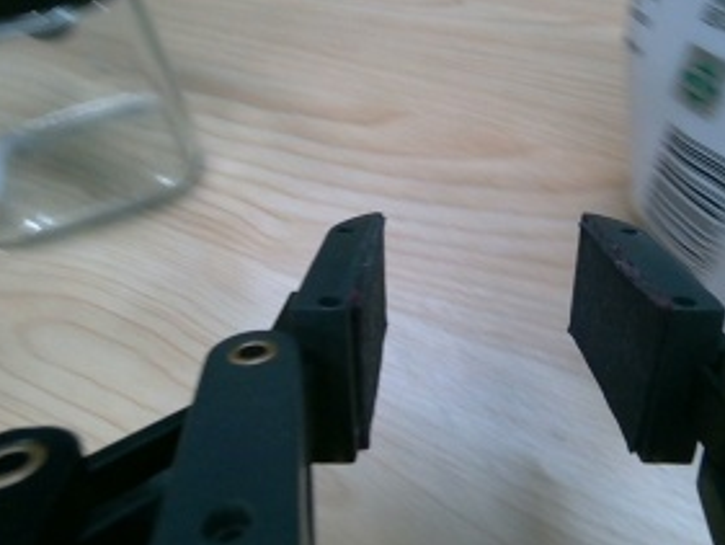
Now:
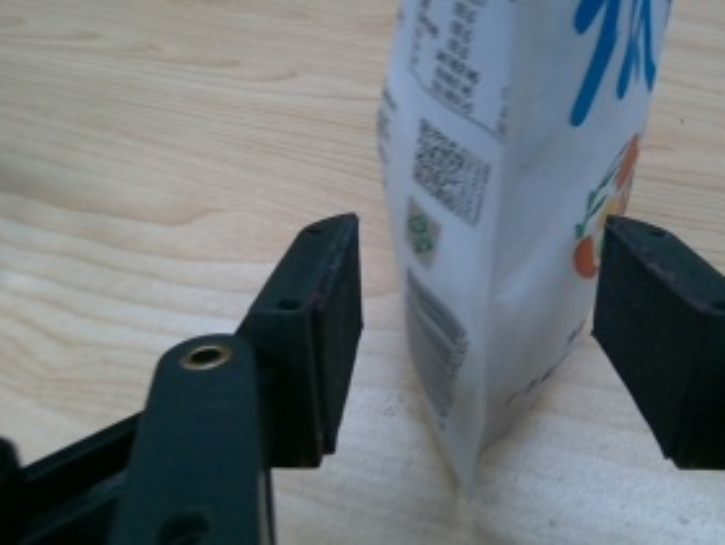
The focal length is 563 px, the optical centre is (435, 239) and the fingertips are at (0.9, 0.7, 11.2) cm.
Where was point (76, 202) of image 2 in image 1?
[272, 104]
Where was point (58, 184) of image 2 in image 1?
[252, 89]
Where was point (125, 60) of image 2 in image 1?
out of view
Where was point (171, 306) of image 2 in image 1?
[376, 191]
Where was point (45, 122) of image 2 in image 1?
[230, 38]
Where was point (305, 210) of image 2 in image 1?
[492, 115]
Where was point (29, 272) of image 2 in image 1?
[240, 160]
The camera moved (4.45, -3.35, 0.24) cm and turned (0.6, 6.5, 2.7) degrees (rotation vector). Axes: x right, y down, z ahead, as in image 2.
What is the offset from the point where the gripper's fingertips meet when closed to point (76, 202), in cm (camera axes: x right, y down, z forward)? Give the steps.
In image 1: (272, 104)
Lens distortion: small
Corrected for the turn = (272, 104) rotated by (-0.6, -6.5, -2.7) degrees = (194, 114)
Disparity in x = 194 - 76 = 118 px
Pixels from centre = 194 - 435 = -241 px
Depth = (focal length × move right - pixels from centre × move ahead) / disparity = (563 × 4.45 - (-241) × 0.24) / 118 = (2505.35 - (-57.84)) / 118 = 2563.19 / 118 = 21.7 cm
Right of the camera = (x - centre x) × depth / focal length = (76 - 435) × 21.7 / 563 = -13.8 cm
Down from the camera = (y - centre y) × depth / focal length = (202 - 239) × 21.7 / 563 = -1.4 cm
Offset = (right, down, depth) - fingertips = (-13.8, -1.4, 21.7) - (0.9, 0.7, 11.2) = (-14.7, -2.1, 10.5) cm
Between the fingers? no
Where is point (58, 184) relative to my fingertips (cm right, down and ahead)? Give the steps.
In image 1: (252, 89)
Lens distortion: small
Corrected for the turn = (252, 89) rotated by (-0.6, -6.5, -2.7) degrees = (172, 99)
Disparity in x = 172 - 58 = 114 px
Pixels from centre = 172 - 435 = -263 px
Depth = (focal length × move right - pixels from centre × move ahead) / disparity = (563 × 4.45 - (-263) × 0.24) / 114 = (2505.35 - (-63.12)) / 114 = 2568.47 / 114 = 22.5 cm
Right of the camera = (x - centre x) × depth / focal length = (58 - 435) × 22.5 / 563 = -15.1 cm
Down from the camera = (y - centre y) × depth / focal length = (184 - 239) × 22.5 / 563 = -2.2 cm
Offset = (right, down, depth) - fingertips = (-15.1, -2.2, 22.5) - (0.9, 0.7, 11.2) = (-16.0, -2.9, 11.3) cm
Between the fingers? no
